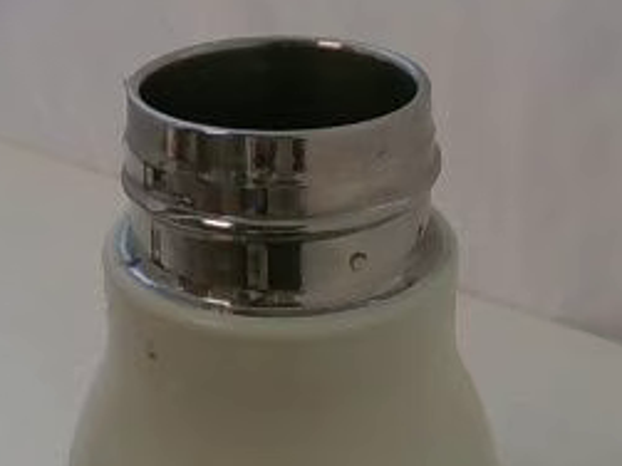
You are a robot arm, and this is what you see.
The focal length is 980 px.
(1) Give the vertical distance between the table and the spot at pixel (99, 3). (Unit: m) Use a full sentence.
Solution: Relative to the table, the height of the spot at pixel (99, 3) is 0.128 meters.
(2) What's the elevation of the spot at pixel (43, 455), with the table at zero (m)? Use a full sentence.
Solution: Measured up from the table, the spot at pixel (43, 455) is at 0.000 meters.
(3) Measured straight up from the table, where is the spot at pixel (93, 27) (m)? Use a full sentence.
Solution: The spot at pixel (93, 27) is 0.111 meters above the table.
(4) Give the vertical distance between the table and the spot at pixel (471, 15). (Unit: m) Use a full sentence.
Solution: The spot at pixel (471, 15) is 0.156 meters above the table.
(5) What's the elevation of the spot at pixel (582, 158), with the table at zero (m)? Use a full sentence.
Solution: Measured up from the table, the spot at pixel (582, 158) is at 0.096 meters.
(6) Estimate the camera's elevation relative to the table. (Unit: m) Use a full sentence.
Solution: The lens's height over the table is 0.269 meters.
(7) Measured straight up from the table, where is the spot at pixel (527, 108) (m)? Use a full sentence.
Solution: The spot at pixel (527, 108) is 0.115 meters above the table.
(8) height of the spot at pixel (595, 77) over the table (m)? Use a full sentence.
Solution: Measured up from the table, the spot at pixel (595, 77) is at 0.137 meters.
